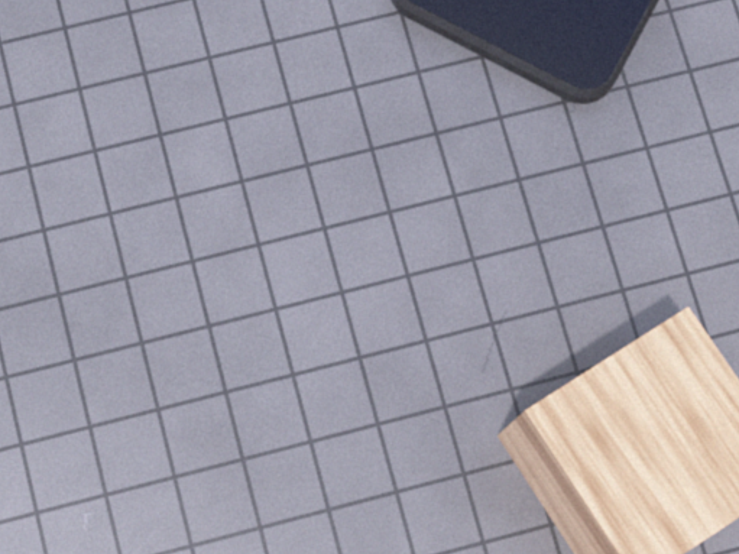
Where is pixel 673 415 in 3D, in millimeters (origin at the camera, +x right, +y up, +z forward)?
(72, -33, 376)

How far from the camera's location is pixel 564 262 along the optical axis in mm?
432

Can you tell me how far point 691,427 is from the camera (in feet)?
1.231

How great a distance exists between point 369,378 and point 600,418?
7.3 cm

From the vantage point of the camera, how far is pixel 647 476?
1.220 feet

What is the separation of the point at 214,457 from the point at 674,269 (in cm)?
13.6

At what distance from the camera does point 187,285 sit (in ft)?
1.392

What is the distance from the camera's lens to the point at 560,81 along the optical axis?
0.435m

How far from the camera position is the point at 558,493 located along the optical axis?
391 millimetres

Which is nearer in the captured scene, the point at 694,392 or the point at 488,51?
the point at 694,392

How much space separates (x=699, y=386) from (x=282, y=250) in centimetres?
11.9

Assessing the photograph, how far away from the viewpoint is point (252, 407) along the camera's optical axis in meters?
0.418

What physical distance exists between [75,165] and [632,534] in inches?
7.07

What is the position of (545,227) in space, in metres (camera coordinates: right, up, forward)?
(0.048, 0.014, 0.434)

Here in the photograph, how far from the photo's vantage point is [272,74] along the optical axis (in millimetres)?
439

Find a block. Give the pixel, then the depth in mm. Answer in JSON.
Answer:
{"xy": [648, 453], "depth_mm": 373}
